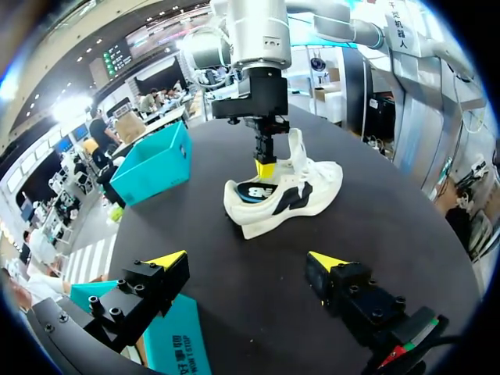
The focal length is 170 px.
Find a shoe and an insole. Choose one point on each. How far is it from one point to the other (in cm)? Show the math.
Shoe: at (302, 187), depth ≈ 31.1 cm
Insole: at (251, 191), depth ≈ 31.7 cm
Offset in the image plane ≈ 10.1 cm
Depth offset = 31.7 - 31.1 = 0.6 cm
Total distance = sqrt(offset in the image plane^2 + depth offset^2) = sqrt(10.1^2 + 0.6^2) = 10.1 cm
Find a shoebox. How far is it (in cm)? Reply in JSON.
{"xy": [157, 164], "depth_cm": 48.8}
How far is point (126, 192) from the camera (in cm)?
50.8
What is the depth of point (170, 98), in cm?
405.4
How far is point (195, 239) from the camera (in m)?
0.374
